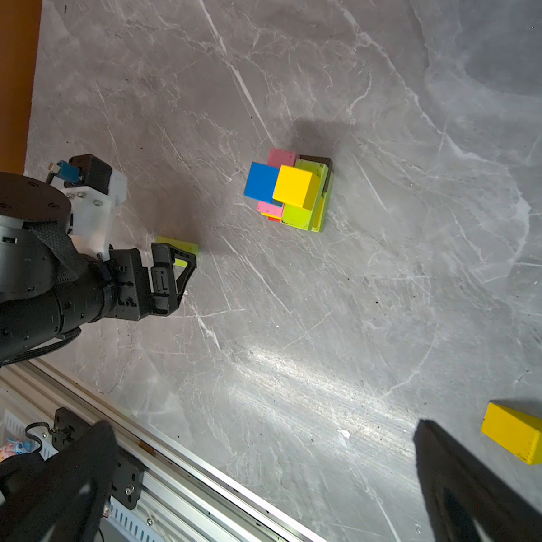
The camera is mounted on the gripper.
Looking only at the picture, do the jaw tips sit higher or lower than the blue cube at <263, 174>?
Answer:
lower
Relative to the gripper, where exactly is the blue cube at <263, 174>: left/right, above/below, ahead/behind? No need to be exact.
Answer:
0.00 metres right; 0.03 metres up; 0.22 metres forward
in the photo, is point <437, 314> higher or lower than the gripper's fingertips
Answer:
higher
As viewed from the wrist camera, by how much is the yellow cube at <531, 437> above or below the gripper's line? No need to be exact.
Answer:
0.14 metres down
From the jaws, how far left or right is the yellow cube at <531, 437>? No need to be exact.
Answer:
0.21 metres right
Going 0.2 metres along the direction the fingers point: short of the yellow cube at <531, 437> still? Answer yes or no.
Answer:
no
